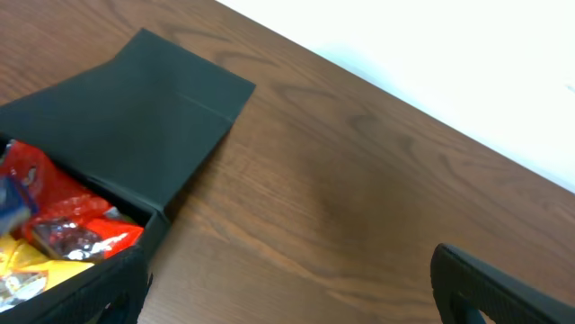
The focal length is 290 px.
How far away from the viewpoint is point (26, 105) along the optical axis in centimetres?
30.5

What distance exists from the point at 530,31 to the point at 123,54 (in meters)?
0.571

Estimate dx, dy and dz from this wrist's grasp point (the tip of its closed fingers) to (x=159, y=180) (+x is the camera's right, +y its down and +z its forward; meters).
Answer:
(-0.132, -0.014, 0.213)

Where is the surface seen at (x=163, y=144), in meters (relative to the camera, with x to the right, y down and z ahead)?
(-0.144, -0.019, 0.345)

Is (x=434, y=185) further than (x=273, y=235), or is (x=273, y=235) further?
(x=434, y=185)

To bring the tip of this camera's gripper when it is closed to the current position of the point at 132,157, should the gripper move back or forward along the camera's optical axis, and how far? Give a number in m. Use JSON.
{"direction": "forward", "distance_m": 0.220}

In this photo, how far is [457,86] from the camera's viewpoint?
1.609 feet

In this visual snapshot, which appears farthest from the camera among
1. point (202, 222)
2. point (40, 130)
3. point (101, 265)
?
point (202, 222)

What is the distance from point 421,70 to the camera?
49.5 centimetres

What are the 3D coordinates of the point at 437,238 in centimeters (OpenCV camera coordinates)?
(23.1, 11.8, 43.7)

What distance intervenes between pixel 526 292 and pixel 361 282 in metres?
0.355

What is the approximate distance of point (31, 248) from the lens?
274 millimetres

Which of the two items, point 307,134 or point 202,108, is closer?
point 202,108

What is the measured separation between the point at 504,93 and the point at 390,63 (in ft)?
0.610

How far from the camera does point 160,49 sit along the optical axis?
0.448m

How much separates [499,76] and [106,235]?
0.570m

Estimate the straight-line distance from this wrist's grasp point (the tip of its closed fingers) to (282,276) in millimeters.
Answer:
296

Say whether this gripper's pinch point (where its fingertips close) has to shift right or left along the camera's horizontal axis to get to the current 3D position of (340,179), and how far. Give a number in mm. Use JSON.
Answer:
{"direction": "right", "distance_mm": 84}

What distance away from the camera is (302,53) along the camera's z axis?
511mm

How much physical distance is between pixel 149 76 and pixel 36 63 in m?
0.149

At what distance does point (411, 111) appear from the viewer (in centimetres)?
51.9

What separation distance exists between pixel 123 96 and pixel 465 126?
576 mm

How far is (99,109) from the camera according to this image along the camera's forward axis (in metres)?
0.342

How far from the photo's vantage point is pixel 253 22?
20.19 inches

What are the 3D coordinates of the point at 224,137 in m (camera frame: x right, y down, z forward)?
(-0.087, -0.033, 0.421)

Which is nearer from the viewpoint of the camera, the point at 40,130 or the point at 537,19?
the point at 40,130

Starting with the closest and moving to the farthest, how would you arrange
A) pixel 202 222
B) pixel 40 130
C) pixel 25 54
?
pixel 40 130
pixel 202 222
pixel 25 54
